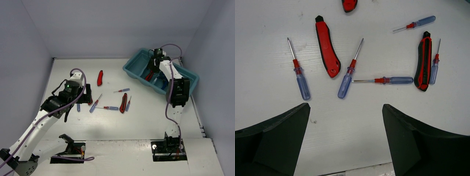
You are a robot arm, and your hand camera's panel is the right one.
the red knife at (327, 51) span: 15.5 cm
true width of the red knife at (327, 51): 3.1 cm
